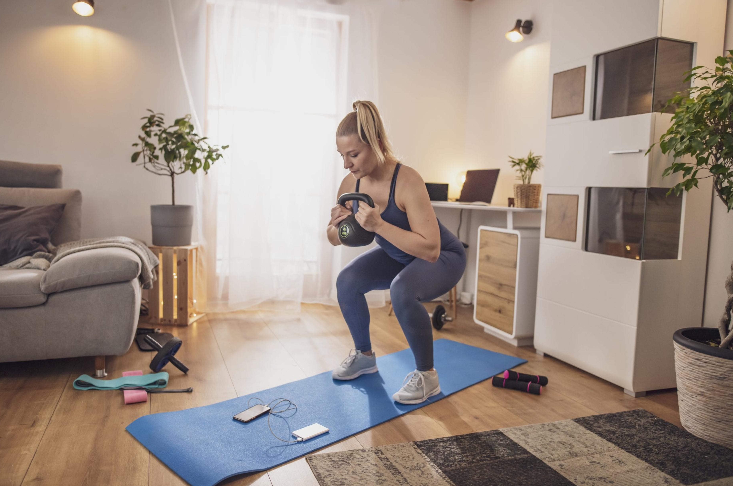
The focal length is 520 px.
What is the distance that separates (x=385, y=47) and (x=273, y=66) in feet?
3.08

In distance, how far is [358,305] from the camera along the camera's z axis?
2.27 m

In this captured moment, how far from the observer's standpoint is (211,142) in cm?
348

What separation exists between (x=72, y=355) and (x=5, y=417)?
409 mm

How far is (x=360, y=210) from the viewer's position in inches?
76.7

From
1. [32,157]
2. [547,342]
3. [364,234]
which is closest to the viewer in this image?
[364,234]

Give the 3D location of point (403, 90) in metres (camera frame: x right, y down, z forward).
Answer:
(0.29, -1.19, 4.06)

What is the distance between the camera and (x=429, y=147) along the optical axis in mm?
4160

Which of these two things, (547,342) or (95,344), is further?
(547,342)

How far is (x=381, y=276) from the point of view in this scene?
2.28 m

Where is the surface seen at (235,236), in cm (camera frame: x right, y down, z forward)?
(-89, -4, 352)

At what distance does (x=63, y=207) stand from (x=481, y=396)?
2351 millimetres

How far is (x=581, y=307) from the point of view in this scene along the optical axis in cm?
250

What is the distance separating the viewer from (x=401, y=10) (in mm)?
4005

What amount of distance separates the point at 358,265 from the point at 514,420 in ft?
2.87

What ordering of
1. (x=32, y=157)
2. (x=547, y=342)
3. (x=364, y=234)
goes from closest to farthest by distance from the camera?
(x=364, y=234) → (x=547, y=342) → (x=32, y=157)

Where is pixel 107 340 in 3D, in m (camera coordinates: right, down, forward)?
(-1.11, 0.42, 2.22)

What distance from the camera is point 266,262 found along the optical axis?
3572 mm

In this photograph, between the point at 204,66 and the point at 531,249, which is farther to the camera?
the point at 204,66

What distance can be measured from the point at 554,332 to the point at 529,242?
0.51 m

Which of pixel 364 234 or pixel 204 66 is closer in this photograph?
pixel 364 234

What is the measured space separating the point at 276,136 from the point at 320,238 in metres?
0.79

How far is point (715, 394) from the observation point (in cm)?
180
